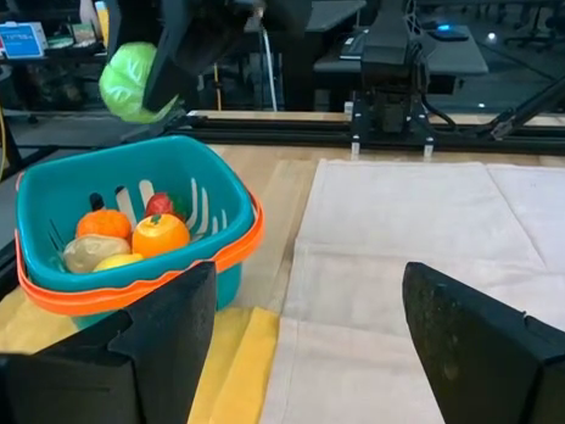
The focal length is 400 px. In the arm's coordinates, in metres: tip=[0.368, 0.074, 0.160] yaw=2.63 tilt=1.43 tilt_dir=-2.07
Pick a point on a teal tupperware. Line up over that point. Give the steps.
Teal tupperware: at (48, 200)
Where the gripper would land: below the image
Gap right in the image: about -0.231 m
Gap up in the image: about 0.241 m
Image right, in the arm's axes = (cos(yaw), sin(yaw)) = (cos(2.63), sin(2.63)) = (-0.872, 0.490)
Image up, in the arm's axes = (-sin(yaw), cos(yaw)) = (-0.490, -0.872)
Move = gap right * image right + gap up * image up = -0.231 * (-0.872, 0.490) + 0.241 * (-0.490, -0.872) = (0.083, -0.323) m
New position = tip + move = (0.368, 0.074) + (0.083, -0.323) = (0.451, -0.249) m
Length of the move = sqrt(0.083^2 + (-0.323)^2) = 0.333 m
Lined up already (within 0.02 m)? 0.333 >= 0.02, so no
